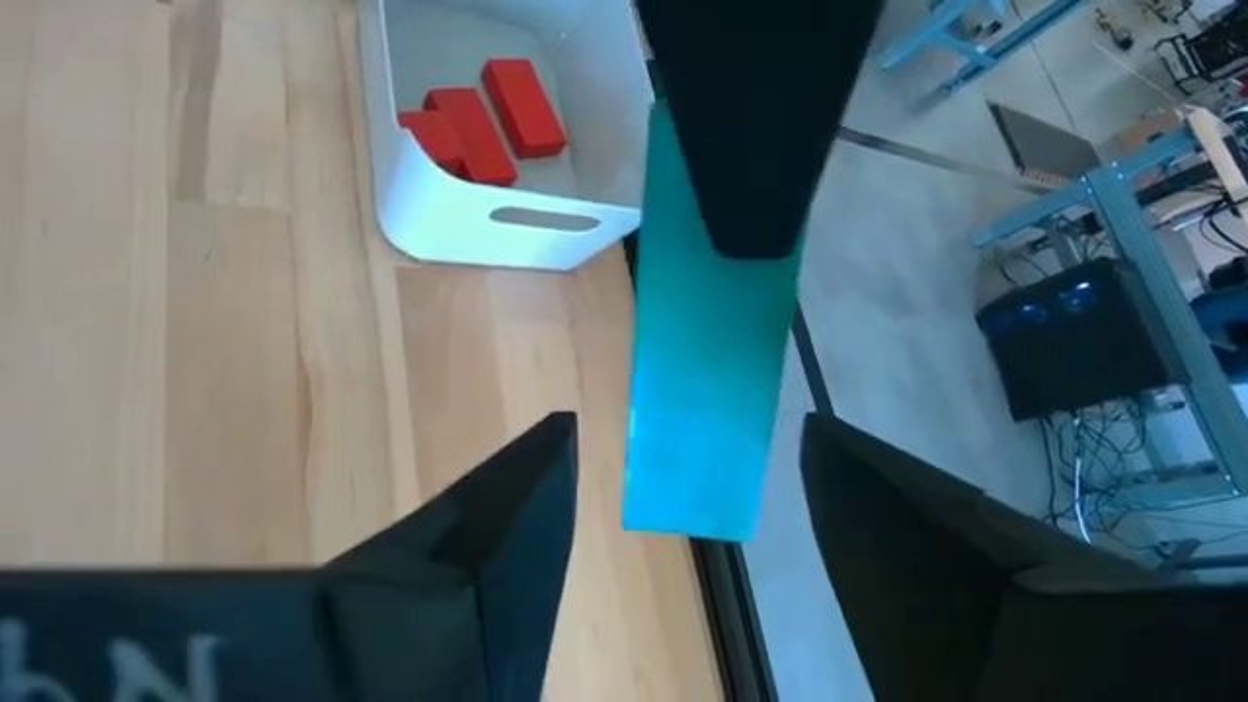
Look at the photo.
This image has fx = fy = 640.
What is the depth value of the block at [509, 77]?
Roughly 38.2 centimeters.
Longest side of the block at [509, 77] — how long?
Roughly 6.4 centimeters.
